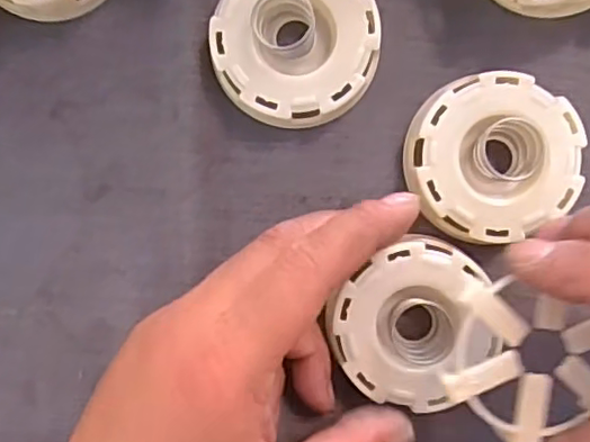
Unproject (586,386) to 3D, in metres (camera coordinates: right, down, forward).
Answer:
(0.092, 0.052, 0.217)

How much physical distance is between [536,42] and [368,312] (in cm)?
12.8

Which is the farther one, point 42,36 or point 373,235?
point 42,36

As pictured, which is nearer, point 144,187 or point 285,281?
point 285,281

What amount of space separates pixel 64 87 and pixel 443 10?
0.517 feet

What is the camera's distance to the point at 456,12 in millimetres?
271

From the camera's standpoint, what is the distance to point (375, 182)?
27.6 cm

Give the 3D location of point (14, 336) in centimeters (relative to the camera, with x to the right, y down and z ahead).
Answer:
(-11.5, 4.7, 27.7)

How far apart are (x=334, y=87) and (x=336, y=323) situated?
0.090m

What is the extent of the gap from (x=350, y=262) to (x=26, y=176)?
14.3cm

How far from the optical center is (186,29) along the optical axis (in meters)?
0.267

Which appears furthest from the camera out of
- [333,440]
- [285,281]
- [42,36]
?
[42,36]

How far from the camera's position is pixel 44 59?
0.274 metres

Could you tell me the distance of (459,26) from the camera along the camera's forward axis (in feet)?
0.891

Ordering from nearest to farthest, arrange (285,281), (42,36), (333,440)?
(285,281)
(333,440)
(42,36)

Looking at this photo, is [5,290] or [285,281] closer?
[285,281]

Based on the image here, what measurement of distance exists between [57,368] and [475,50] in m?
0.215

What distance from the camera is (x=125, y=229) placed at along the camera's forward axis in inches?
10.91

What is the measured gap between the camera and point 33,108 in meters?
0.274

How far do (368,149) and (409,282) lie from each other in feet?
0.187

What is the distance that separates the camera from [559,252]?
0.645 ft

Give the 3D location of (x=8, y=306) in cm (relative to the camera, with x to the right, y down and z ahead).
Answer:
(-11.7, 3.5, 27.6)

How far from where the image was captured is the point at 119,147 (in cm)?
27.5
